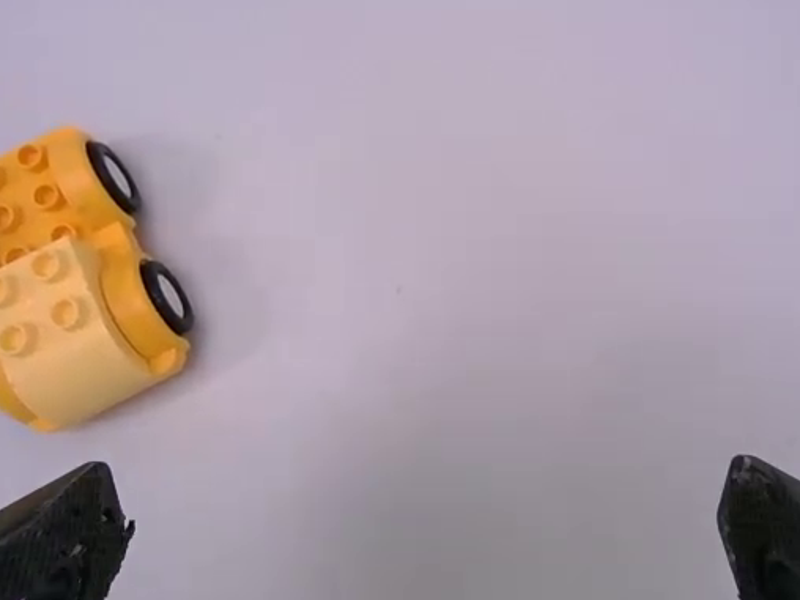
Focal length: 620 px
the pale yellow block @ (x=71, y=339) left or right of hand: left
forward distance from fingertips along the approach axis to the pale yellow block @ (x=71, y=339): 8.0 cm
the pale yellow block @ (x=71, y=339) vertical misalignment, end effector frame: down: 2.3 cm
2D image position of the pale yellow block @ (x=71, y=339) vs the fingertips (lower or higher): higher
